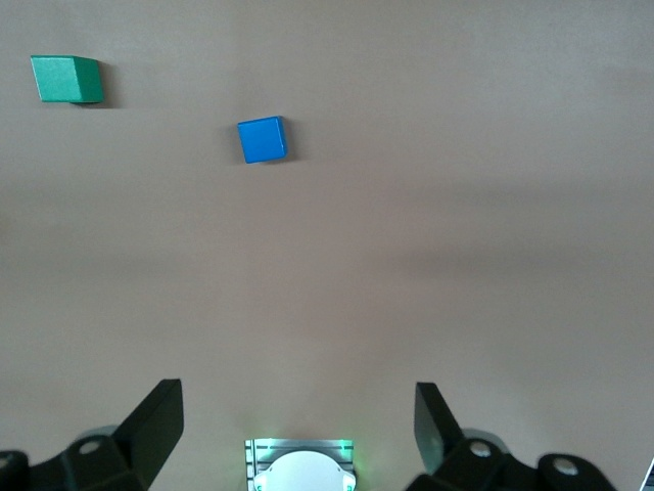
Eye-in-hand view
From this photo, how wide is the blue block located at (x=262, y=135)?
2.1 inches
